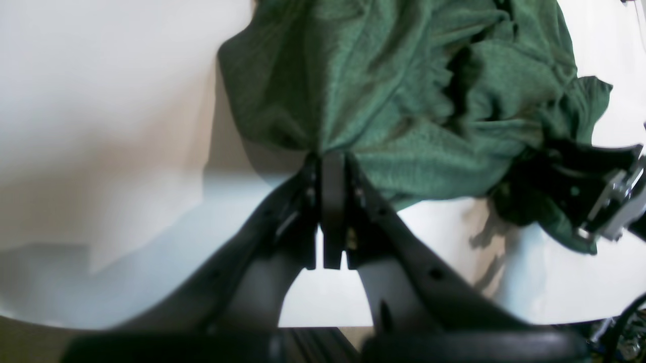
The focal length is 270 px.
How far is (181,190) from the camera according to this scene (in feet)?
0.545

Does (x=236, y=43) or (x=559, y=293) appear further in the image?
(x=559, y=293)

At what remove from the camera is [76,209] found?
5.92 inches

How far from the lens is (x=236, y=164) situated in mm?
177

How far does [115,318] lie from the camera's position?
0.528ft

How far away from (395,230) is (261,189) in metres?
0.125

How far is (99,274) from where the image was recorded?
156 millimetres

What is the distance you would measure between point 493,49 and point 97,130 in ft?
0.992

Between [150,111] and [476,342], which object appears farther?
[150,111]

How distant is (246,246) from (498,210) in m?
0.296

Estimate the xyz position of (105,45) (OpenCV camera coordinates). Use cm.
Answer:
(-12.1, -7.6, 14.7)

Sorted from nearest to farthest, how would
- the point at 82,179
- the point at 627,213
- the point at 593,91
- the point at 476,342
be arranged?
1. the point at 476,342
2. the point at 82,179
3. the point at 627,213
4. the point at 593,91

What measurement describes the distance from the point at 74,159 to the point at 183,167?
0.178 feet

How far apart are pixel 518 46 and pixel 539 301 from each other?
11.37 inches

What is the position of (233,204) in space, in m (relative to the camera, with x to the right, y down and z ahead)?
(-0.061, 0.013, 0.178)

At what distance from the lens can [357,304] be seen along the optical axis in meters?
0.226

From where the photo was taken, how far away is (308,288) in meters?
0.210

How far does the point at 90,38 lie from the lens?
0.475ft

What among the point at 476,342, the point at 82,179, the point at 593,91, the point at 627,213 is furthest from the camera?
the point at 593,91

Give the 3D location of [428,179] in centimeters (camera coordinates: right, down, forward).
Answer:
(7.6, -0.4, 20.8)

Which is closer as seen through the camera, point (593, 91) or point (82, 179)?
point (82, 179)

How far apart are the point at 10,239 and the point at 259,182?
0.436ft

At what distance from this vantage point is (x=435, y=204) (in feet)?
0.860
